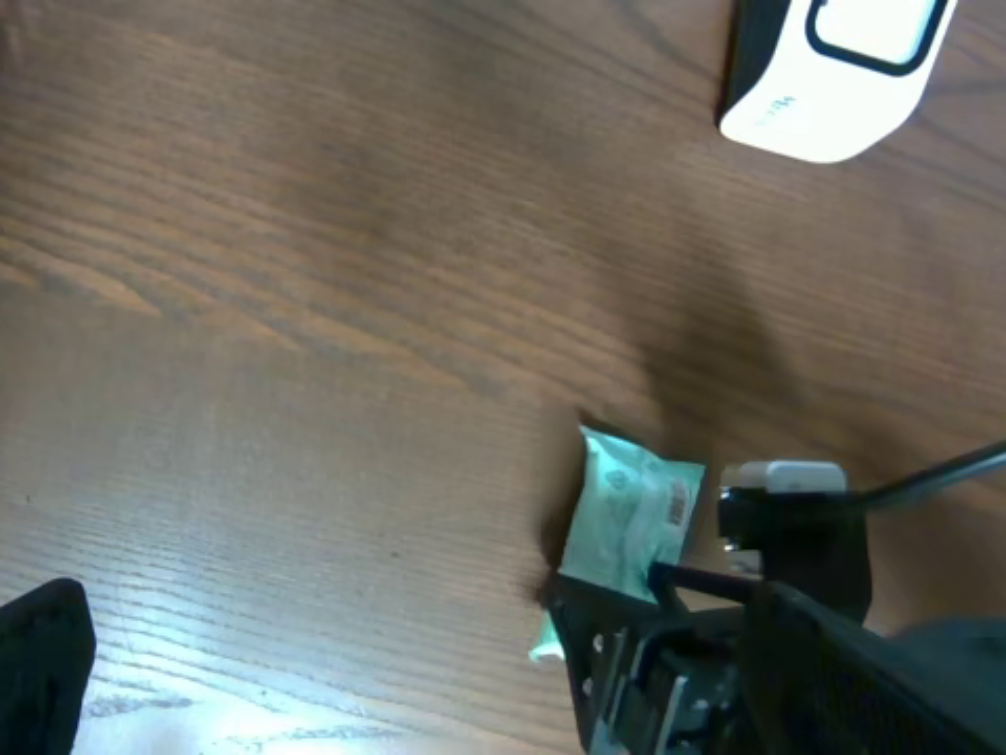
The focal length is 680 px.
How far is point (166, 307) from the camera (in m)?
0.35
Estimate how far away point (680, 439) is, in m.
0.39
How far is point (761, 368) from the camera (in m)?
0.40
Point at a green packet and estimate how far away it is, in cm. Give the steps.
Location: (642, 489)
Endpoints: (579, 503), (685, 535)
Size in the image = √((685 - 579)² + (535 - 503)²) = 111 px
True size ≈ 6.2 cm
Distance = focal length · true size / size in the image = 680 · 6.2 / 111 = 38.0 cm
